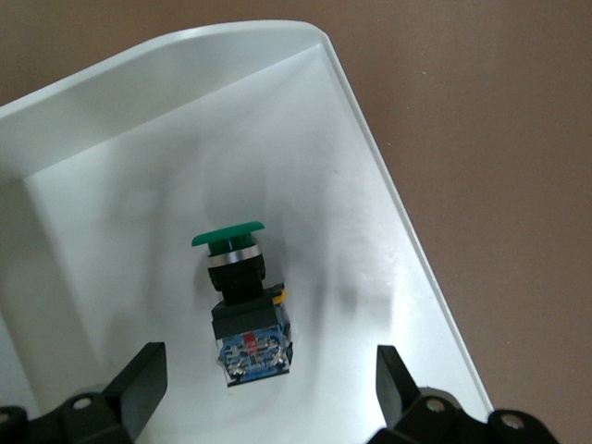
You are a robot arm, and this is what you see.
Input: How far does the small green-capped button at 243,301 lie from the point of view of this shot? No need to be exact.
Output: Around 180 mm
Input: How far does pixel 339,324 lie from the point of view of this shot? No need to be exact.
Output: Around 203 mm
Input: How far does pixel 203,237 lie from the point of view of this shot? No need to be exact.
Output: Around 180 mm
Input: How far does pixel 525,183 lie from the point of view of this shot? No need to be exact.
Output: Around 270 mm
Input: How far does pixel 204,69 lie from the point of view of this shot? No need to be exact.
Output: Around 187 mm
